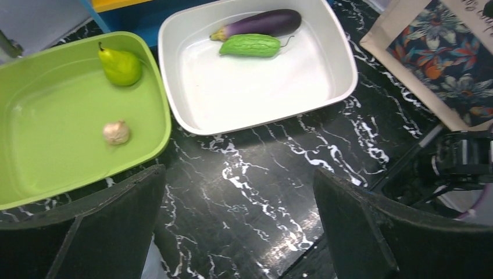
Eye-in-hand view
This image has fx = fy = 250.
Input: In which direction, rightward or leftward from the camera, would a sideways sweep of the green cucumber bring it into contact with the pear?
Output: leftward
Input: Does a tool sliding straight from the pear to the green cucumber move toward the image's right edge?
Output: yes
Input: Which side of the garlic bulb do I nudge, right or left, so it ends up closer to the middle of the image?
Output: left
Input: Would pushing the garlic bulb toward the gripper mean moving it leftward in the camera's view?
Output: no
